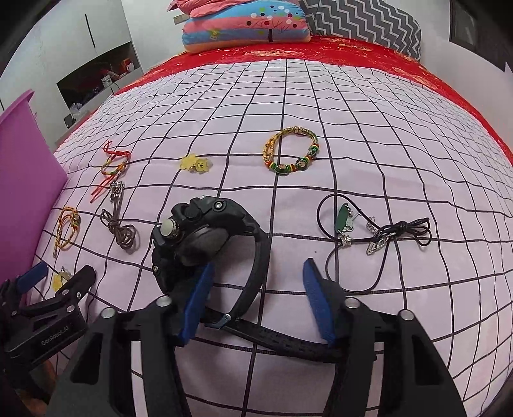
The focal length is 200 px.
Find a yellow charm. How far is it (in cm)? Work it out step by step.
Position in the image: (188, 162)
Edges: (179, 168), (196, 156)
Apparent span = sqrt((196 - 179)^2 + (168 - 156)^2) = 21 px
Actual span ≈ 2.0 cm
Distance from the camera = focal length * actual span / apparent span = 200 * 2.0 / 21 = 19.0 cm
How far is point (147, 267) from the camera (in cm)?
12.6
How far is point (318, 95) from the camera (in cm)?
25.1
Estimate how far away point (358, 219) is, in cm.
12.9
